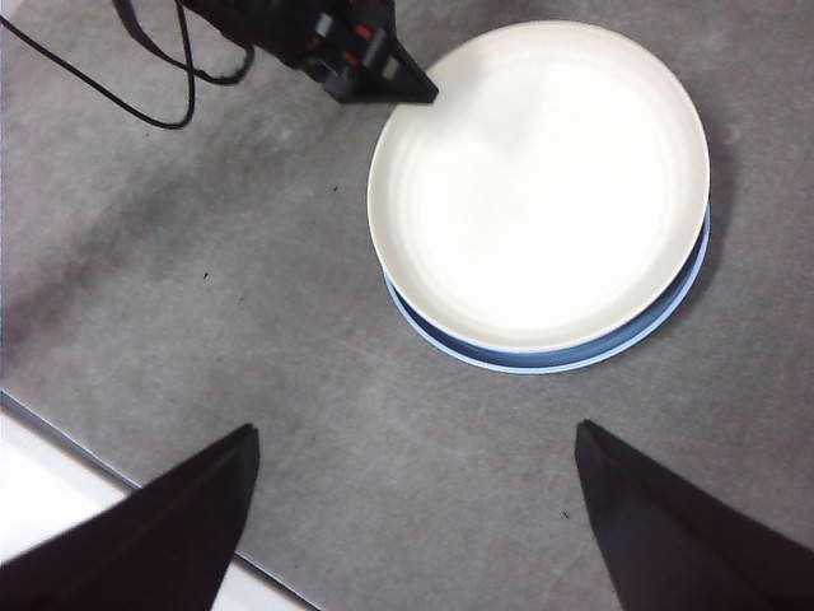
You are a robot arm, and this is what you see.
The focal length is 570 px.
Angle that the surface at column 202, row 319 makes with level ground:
0°
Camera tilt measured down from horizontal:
61°
